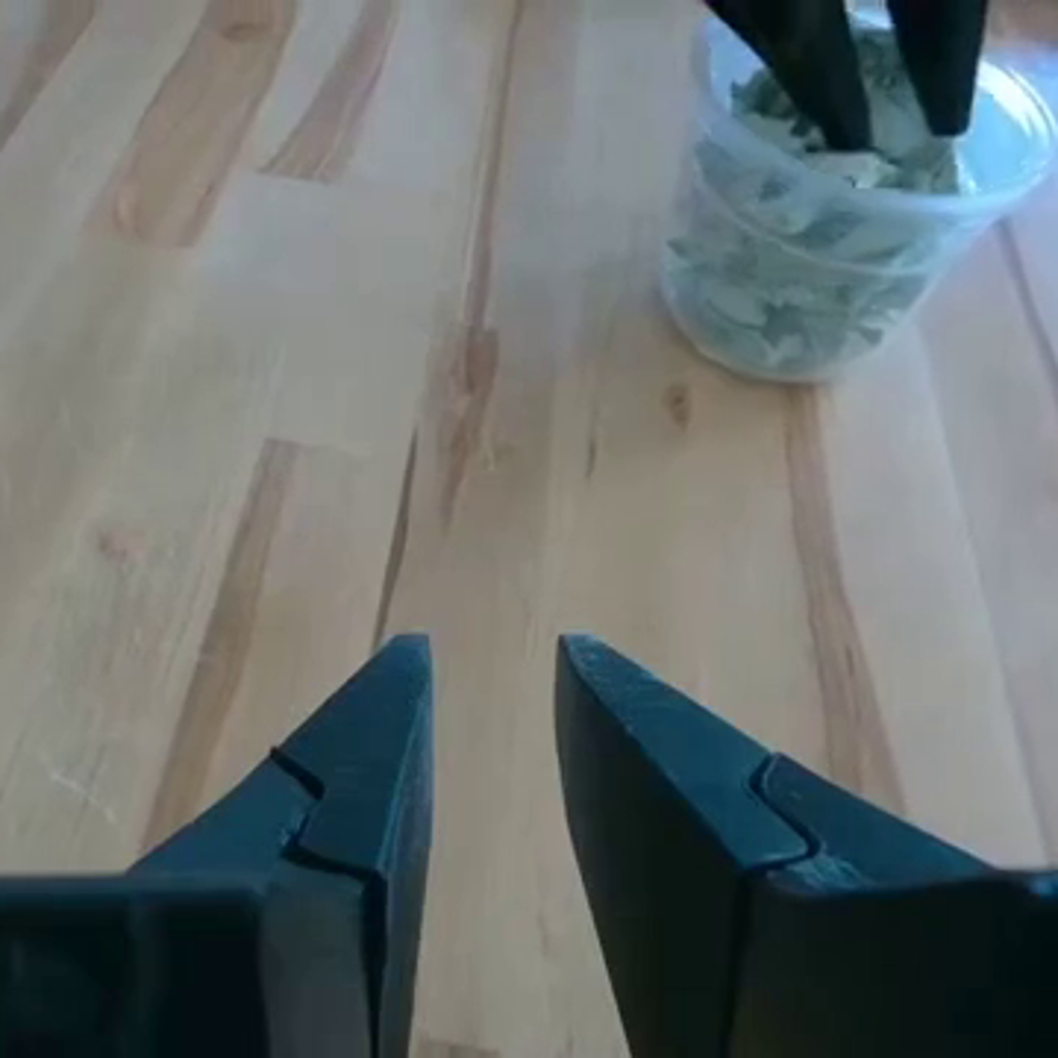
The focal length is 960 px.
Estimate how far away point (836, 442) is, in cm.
31.0
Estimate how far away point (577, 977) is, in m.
0.209
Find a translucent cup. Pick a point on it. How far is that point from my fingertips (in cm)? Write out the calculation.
Where the fingertips would meet: pixel (515, 687), depth ~ 10.9 cm
Translucent cup: pixel (803, 260), depth ~ 27.2 cm
Forward = object depth - fingertip depth = 27.2 - 10.9 = 16.3 cm
Right of the fingertips ~ 9.8 cm
Down from the fingertips ~ -9.4 cm
Distance = sqrt(forward**2 + right**2 + down**2) = sqrt(16.3**2 + 9.8**2 + (-9.4)**2) = 21.2 cm
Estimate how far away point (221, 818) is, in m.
0.066
